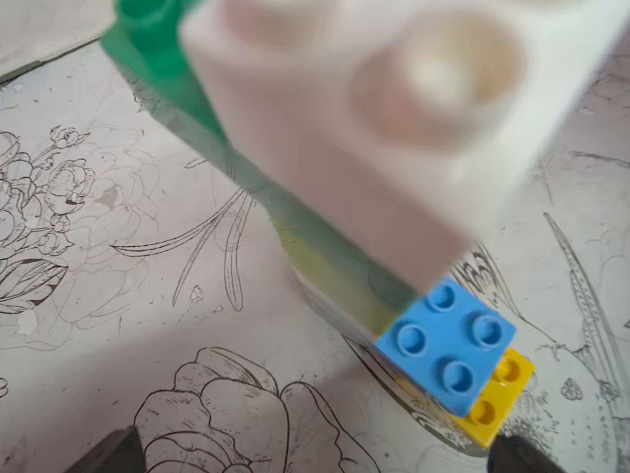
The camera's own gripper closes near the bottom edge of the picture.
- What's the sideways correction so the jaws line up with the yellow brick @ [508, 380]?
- 0.065 m right
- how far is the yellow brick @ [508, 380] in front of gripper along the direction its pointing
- ~0.030 m
